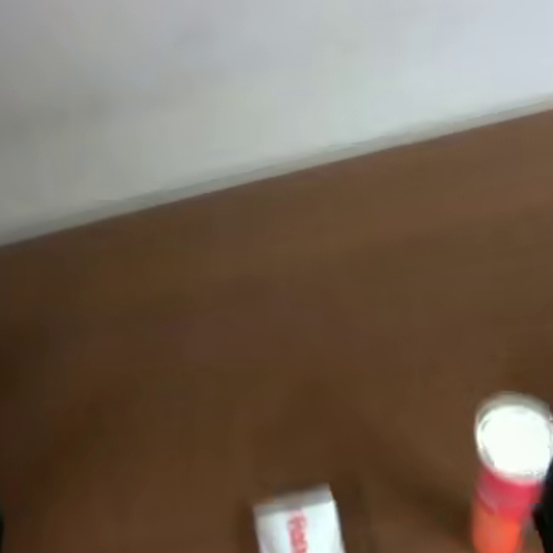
Q1. Determine the left-right offset of the white box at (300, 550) from the fingertips.
A1. right by 0.6 inches

Q2. How far should the end effector advance along its axis to be level with the white box?
A. 3.1 inches B. 6.1 inches
A2. B. 6.1 inches

Q3. Does the hand have to go higher or lower in its camera image to point at the white box?
A. down B. up
A3. A. down

